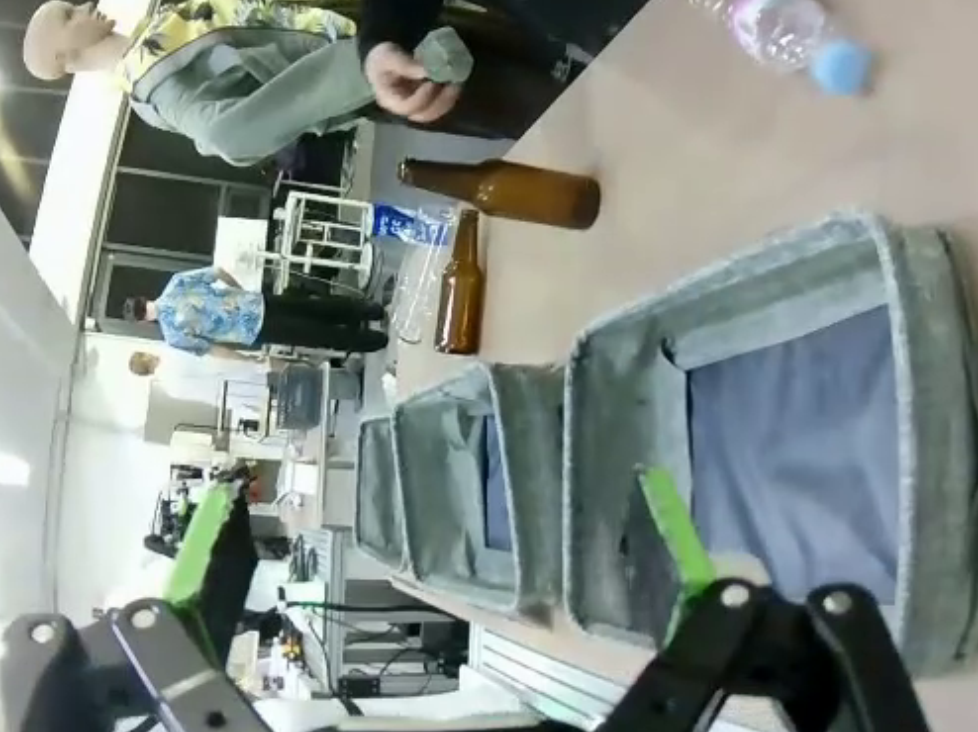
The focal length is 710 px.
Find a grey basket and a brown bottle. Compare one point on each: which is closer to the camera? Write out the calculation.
Grey basket: pixel (438, 422), depth ≈ 83.0 cm
Brown bottle: pixel (517, 192), depth ≈ 64.4 cm
Compare the depths: 64.4 < 83.0
Closer: brown bottle
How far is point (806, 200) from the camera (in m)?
0.41
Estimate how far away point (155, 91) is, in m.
1.29
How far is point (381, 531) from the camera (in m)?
1.13
